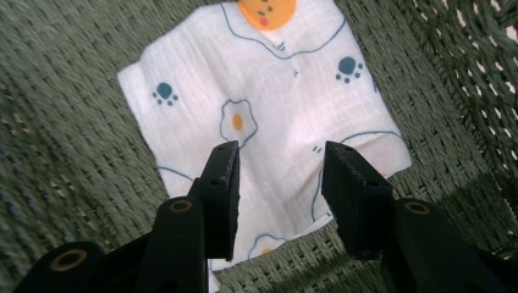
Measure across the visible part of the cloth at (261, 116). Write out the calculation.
Real size ≈ 14.5 cm
Edges: (158, 166), (366, 66)
Size in pixels = √((366 - 158)² + (166 - 66)²) = 231 px
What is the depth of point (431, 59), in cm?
16.9
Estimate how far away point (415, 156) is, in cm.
17.9
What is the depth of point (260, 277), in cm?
19.6
